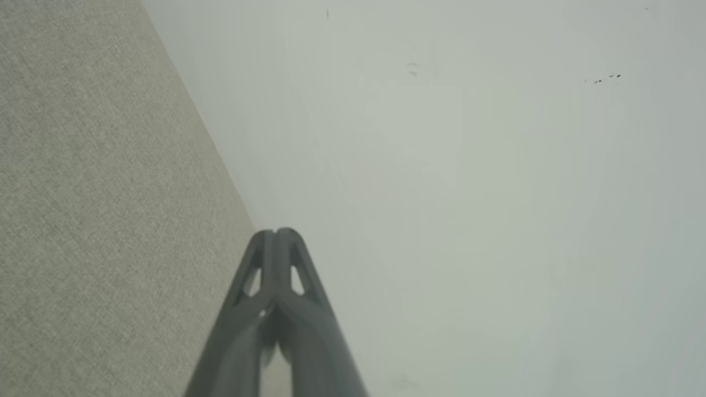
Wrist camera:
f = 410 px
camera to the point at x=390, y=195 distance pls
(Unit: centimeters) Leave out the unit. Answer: 70.6
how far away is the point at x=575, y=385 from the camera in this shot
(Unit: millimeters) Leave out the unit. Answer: 991
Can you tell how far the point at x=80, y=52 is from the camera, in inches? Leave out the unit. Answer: 8.7
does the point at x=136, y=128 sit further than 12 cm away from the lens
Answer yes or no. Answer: Yes
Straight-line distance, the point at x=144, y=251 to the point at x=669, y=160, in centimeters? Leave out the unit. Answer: 77.0
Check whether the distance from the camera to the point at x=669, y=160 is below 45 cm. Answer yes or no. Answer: No
